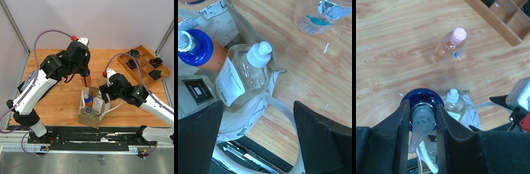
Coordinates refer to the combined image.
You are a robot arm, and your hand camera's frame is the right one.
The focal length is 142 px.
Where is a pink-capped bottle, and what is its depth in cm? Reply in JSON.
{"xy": [449, 45], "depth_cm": 35.2}
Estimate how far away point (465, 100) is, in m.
0.37
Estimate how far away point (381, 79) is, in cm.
49.3
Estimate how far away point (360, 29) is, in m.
0.49
